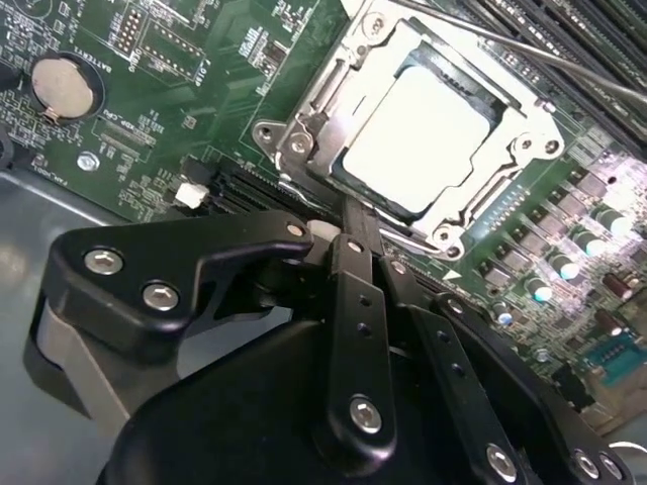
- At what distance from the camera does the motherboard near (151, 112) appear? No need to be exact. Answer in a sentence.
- The motherboard near (151, 112) lies at roughly 6 in from the camera.
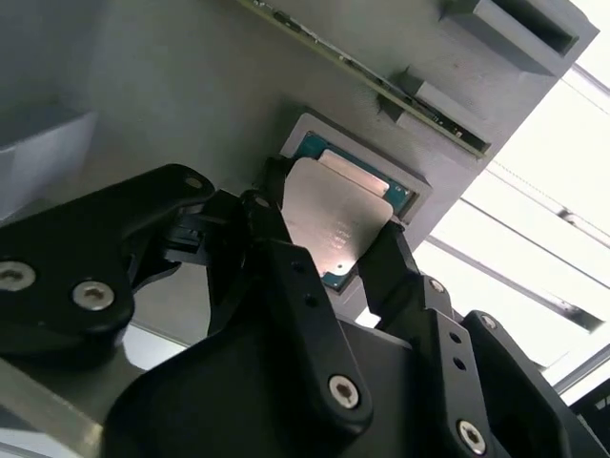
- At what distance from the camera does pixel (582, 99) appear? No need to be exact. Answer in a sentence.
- Pixel (582, 99) lies at roughly 6 in from the camera.
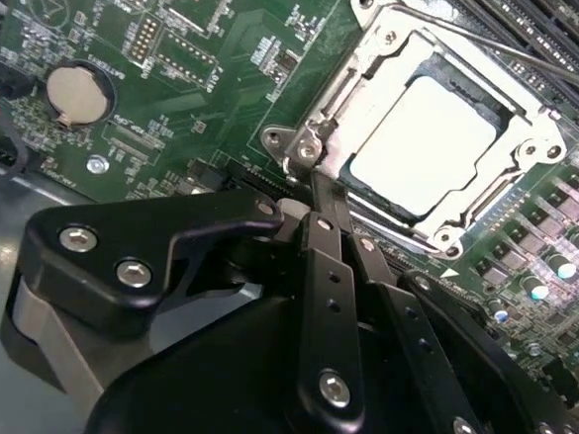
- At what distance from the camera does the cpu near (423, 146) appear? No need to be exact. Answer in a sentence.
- The cpu near (423, 146) lies at roughly 6 in from the camera.
